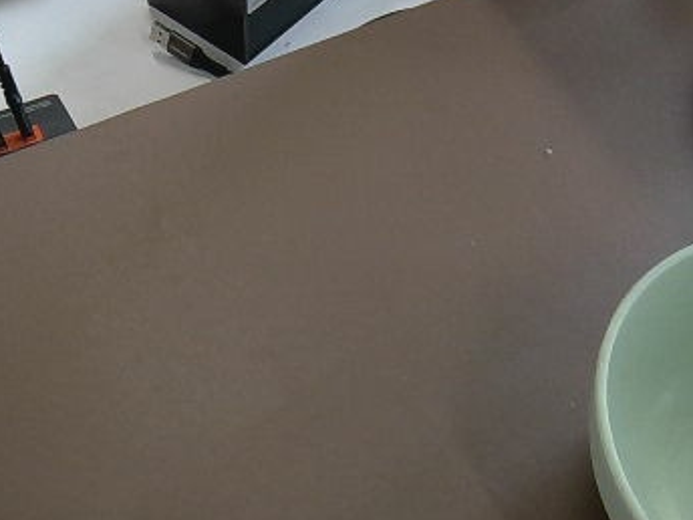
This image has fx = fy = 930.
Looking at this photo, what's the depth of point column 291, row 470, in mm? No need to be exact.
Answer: 303 millimeters from the camera.
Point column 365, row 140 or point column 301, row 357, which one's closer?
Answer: The closer one is point column 301, row 357.
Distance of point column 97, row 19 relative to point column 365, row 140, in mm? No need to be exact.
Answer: approx 252 millimeters
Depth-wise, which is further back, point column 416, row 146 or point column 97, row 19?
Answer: Point column 97, row 19 is further away.
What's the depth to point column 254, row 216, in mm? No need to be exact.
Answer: 358 millimeters or so.
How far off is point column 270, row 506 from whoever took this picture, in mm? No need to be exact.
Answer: I'd estimate 295 millimeters.
